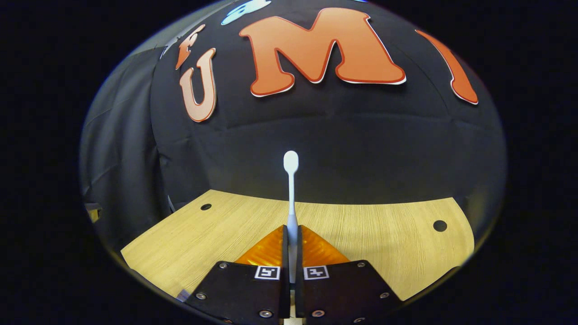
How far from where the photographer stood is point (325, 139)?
1.086 feet

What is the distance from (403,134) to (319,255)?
32.1cm

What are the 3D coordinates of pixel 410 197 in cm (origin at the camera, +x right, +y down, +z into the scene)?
(34.8, 10.2, 30.2)

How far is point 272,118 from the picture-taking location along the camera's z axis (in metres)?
0.36

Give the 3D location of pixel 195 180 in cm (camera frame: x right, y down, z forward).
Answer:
(-50.3, 8.8, 65.3)

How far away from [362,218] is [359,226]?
32 mm

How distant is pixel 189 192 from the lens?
0.67 m

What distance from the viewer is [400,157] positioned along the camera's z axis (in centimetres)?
27.0

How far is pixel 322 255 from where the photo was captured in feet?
0.28

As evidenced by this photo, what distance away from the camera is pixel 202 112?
45.2 centimetres

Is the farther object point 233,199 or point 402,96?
point 233,199

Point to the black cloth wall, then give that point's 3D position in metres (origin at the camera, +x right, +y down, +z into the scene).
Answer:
(361, 149), at (0.165, -0.044, 0.307)

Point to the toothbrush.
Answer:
(291, 180)

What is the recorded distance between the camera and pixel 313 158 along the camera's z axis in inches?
14.50

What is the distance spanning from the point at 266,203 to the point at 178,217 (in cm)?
40.1

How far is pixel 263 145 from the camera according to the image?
412 millimetres

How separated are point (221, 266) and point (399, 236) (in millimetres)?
353

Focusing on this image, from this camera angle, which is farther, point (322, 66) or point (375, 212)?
point (375, 212)

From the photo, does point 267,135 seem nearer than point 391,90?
No
